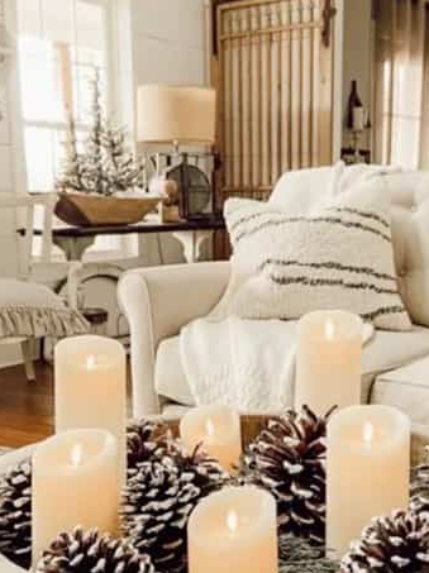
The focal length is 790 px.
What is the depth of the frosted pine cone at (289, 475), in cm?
78.9
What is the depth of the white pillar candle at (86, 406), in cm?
75.9
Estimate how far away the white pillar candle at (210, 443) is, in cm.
86.0
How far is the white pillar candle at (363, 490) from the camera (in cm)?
69.4
